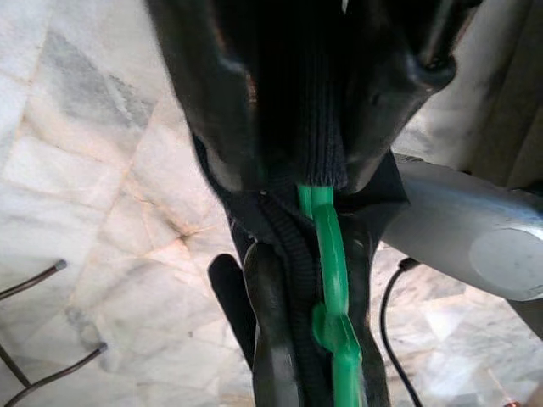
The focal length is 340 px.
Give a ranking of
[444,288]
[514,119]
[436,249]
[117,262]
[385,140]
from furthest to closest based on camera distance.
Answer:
1. [444,288]
2. [117,262]
3. [514,119]
4. [436,249]
5. [385,140]

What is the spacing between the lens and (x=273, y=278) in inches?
3.92

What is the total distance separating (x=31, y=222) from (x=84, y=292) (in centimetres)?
28.2

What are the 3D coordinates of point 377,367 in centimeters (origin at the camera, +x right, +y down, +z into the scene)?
(3.1, 4.6, 9.8)

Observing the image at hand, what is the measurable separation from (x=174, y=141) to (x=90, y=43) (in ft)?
0.868

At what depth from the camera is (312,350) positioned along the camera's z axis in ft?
0.313

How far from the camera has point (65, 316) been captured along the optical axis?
3.646 ft

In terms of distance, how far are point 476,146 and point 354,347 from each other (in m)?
1.074

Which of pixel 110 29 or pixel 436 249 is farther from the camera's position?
pixel 110 29

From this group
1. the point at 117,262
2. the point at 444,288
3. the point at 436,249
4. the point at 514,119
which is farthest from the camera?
the point at 444,288

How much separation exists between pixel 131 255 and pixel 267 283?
1.015m

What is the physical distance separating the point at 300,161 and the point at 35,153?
0.940 m

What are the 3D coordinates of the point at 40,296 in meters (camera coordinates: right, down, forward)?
(-0.715, 0.264, 1.044)

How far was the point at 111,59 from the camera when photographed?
726 millimetres

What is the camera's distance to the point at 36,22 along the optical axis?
0.669m

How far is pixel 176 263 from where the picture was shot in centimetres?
105.9

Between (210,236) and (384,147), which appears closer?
(384,147)

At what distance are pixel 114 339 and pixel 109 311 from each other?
151mm

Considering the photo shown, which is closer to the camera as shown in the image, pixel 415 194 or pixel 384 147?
pixel 384 147

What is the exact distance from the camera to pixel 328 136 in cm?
6.5

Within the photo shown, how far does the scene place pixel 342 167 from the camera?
0.068 m

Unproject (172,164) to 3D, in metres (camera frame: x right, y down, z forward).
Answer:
(-0.255, -0.122, 0.878)

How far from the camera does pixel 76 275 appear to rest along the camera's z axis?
1.023 metres
